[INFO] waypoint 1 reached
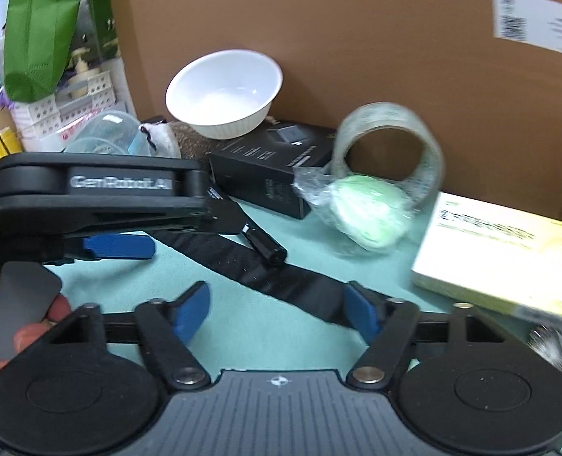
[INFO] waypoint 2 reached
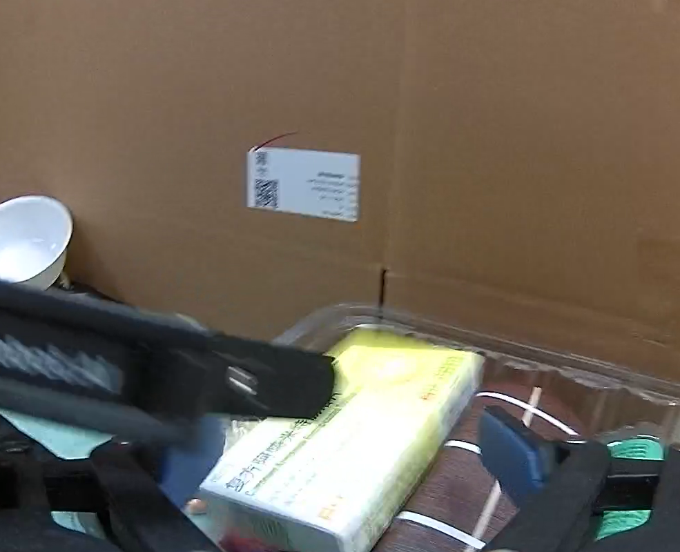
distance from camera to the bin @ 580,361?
It's 275mm away.

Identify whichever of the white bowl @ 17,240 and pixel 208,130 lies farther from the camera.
The white bowl @ 17,240 is further away.

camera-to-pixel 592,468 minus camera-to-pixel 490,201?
Roughly -195mm.

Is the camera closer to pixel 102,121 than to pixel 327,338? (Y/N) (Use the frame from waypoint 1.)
N

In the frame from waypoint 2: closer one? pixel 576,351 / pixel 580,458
That would be pixel 580,458.

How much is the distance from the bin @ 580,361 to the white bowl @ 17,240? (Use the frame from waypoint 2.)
Somewhere around 481mm.

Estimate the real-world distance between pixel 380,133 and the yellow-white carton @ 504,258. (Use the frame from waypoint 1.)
Close to 172mm.

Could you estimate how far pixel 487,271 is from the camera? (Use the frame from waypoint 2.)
Roughly 286mm from the viewpoint.

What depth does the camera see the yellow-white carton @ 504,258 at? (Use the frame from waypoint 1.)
Roughly 150mm from the viewpoint.

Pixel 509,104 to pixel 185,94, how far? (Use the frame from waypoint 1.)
My estimate is 313mm.

